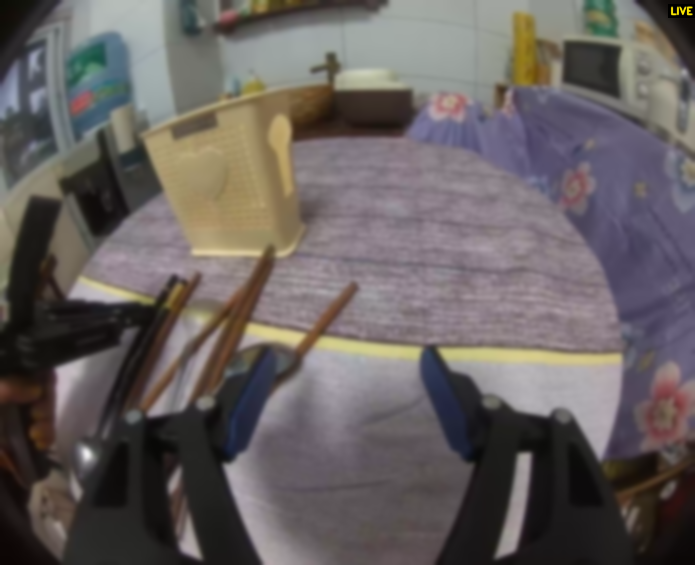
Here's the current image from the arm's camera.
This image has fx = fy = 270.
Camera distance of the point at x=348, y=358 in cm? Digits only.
17
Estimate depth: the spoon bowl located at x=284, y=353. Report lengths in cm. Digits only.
17
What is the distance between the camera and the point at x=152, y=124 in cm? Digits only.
70
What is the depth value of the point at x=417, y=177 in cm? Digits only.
38
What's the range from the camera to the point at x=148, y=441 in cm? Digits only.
5
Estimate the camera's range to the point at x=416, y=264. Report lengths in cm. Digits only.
23
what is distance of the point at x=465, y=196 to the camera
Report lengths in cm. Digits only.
33
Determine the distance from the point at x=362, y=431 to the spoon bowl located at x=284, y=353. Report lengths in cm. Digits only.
7
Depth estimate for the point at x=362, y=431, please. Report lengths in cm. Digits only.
13
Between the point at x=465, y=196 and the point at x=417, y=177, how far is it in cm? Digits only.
9
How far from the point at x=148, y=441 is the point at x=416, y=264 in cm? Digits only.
23
